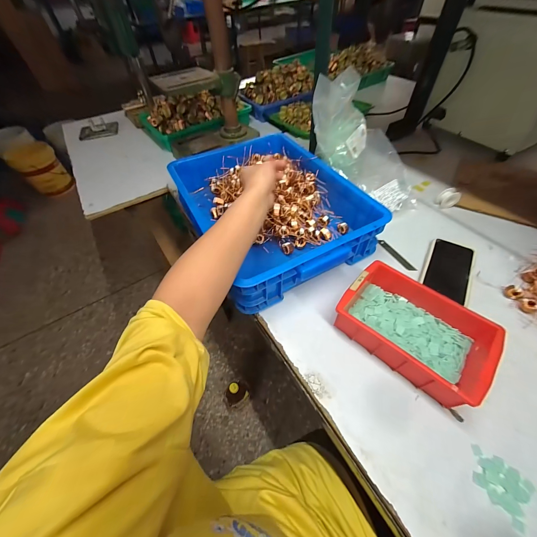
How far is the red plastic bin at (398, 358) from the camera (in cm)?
37.5
